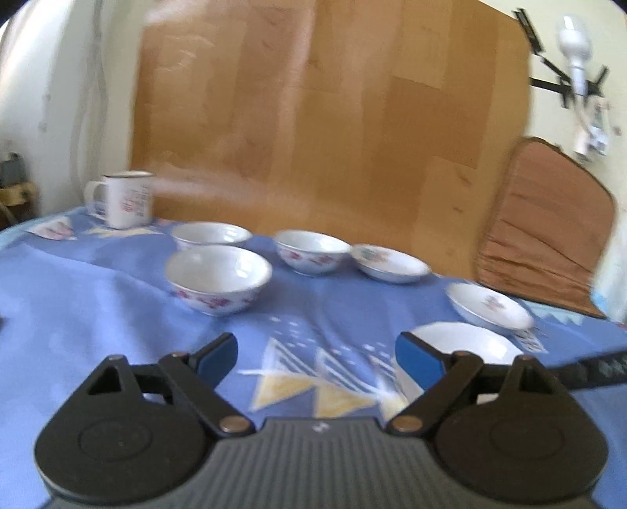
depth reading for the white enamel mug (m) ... 0.368
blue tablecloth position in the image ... column 78, row 293
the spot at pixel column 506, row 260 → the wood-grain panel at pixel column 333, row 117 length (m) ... 0.411
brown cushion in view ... Yes
